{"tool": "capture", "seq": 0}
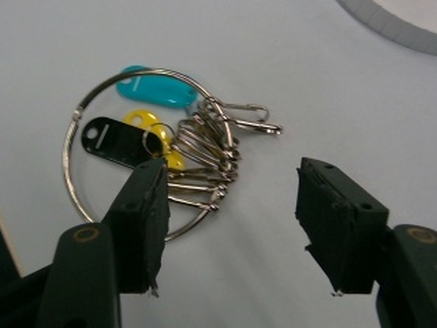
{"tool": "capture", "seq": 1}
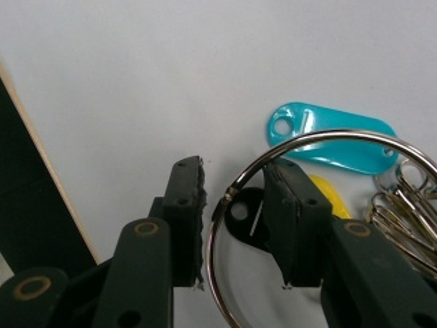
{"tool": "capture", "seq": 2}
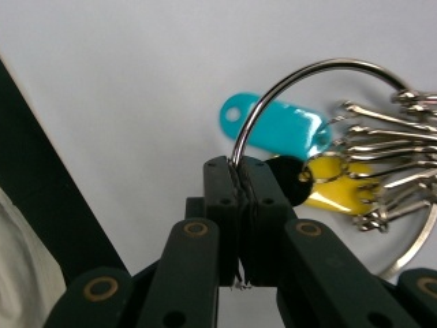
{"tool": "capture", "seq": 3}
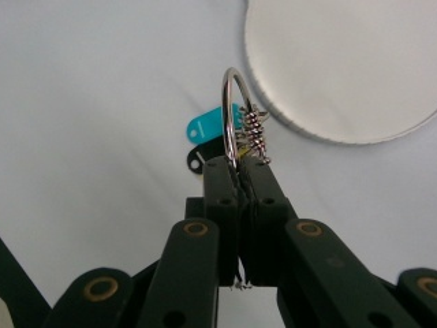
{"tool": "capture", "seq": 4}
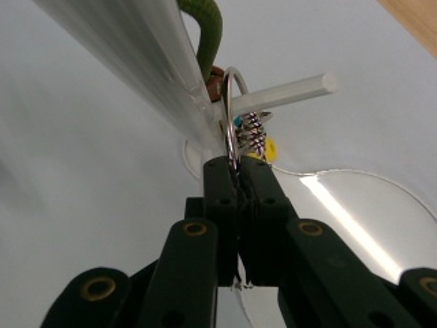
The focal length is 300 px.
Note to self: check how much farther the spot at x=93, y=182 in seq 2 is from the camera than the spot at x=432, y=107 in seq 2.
About 0.9 inches.

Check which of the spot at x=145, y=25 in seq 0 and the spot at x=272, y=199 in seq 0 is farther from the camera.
The spot at x=145, y=25 in seq 0 is the farther one.

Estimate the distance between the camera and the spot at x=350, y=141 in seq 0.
I'd say 6.8 inches.

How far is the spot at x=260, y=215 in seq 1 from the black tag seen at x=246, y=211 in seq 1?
Just about 0.2 inches.

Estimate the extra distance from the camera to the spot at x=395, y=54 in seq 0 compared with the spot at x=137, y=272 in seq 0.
About 4.8 inches.

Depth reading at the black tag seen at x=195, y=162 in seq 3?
About 9.4 inches.

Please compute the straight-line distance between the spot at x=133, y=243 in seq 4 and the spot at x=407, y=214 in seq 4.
Best guess: 9.3 inches.

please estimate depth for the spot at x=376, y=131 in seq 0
About 6.9 inches.

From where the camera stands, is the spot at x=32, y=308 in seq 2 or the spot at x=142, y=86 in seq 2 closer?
That would be the spot at x=142, y=86 in seq 2.

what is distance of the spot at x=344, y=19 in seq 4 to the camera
Depth: 10.5 inches.

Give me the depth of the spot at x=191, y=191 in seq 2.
I'd say 5.5 inches.

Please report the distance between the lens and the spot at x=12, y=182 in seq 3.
About 9.6 inches from the camera.

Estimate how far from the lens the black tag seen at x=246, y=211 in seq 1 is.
Close to 4.5 inches.

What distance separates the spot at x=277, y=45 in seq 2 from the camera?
5.2 inches from the camera.

